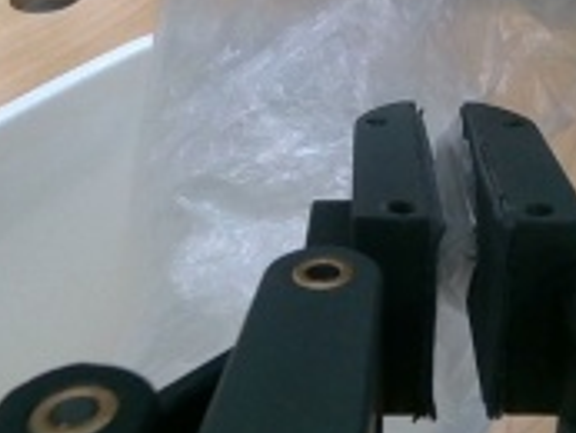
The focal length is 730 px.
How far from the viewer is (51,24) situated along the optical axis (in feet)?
1.632

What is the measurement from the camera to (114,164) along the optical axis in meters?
0.197

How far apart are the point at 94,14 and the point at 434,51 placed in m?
0.421

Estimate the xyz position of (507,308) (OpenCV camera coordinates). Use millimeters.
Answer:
(25, 11, 81)

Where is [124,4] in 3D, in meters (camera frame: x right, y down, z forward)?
(-0.110, -0.146, 0.513)

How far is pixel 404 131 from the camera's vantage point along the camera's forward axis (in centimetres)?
10.3

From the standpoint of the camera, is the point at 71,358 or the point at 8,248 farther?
the point at 71,358

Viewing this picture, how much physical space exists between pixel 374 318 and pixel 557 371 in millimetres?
30

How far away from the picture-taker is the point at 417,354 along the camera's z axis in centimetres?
8.6

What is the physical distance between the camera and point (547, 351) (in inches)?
3.26

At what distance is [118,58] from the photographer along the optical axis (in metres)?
0.186

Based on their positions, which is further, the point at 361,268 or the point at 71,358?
the point at 71,358

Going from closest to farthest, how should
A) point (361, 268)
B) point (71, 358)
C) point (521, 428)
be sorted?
point (361, 268)
point (71, 358)
point (521, 428)

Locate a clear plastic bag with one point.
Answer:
(324,1)

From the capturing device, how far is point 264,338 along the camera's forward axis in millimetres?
67

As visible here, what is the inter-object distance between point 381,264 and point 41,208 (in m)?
0.125

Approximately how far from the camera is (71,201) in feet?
0.630
